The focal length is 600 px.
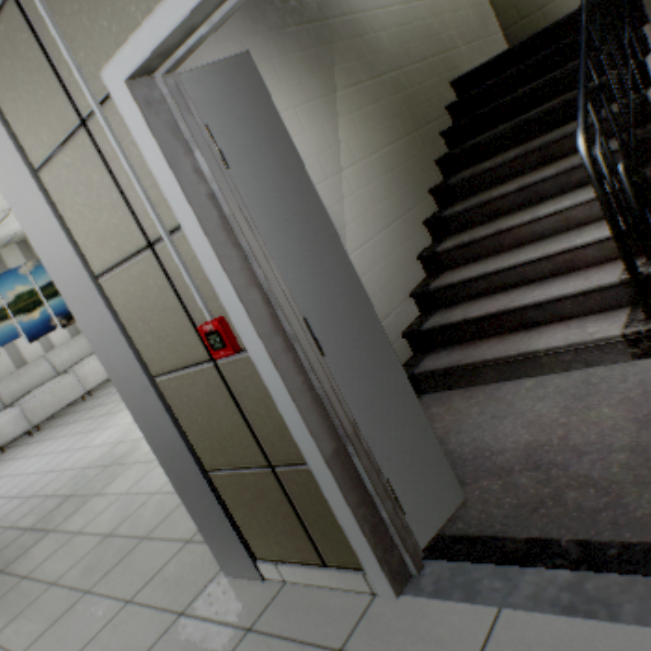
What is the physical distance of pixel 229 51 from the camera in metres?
3.55

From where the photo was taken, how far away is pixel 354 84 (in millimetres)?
4527

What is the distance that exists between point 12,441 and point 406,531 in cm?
988

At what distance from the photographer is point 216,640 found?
8.18ft

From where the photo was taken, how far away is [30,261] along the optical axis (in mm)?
11135

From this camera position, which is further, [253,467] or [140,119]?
[253,467]

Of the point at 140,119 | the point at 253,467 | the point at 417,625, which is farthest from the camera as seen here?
the point at 253,467

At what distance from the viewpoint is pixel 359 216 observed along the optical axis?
4.19 m

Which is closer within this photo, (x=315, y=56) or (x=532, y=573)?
(x=532, y=573)

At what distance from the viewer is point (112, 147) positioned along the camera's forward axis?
2057 millimetres

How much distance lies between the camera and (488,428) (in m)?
3.25

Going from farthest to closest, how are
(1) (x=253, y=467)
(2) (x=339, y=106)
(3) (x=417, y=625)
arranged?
1. (2) (x=339, y=106)
2. (1) (x=253, y=467)
3. (3) (x=417, y=625)

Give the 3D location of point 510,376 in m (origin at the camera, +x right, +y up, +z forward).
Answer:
(1.03, -0.30, 3.67)

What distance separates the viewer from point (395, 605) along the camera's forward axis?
2284 millimetres

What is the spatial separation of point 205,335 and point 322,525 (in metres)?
0.90

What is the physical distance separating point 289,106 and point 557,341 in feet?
6.98

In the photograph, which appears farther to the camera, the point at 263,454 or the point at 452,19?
the point at 452,19

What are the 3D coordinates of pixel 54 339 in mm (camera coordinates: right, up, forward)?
(-5444, -276, 11185)

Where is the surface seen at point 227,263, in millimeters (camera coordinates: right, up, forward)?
(-348, 213, 2030)

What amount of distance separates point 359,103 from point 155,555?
136 inches

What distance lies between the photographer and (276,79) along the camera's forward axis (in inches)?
151

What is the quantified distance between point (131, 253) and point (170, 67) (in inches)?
27.7

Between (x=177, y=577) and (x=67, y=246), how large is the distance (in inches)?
74.4
